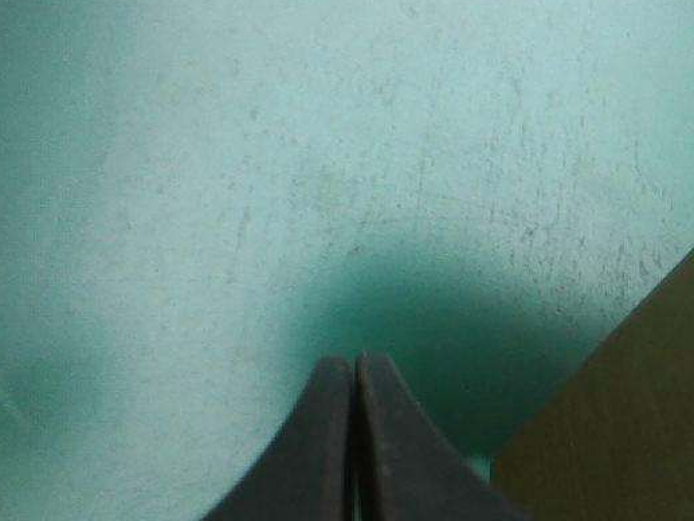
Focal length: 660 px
The depth of the surface at (x=141, y=310) is 26.7 cm.
The surface at (x=211, y=11) is at a depth of 29.4 cm.
The distance from the camera to the surface at (x=337, y=458) is 8.5 cm.
Looking through the camera, the surface at (x=377, y=216) is about 32.4 cm away.
The picture puts the surface at (x=146, y=371) at a depth of 26.6 cm.
Looking through the camera, the surface at (x=573, y=57) is about 40.3 cm away.
The distance from the camera to the surface at (x=598, y=87) is 41.0 cm.
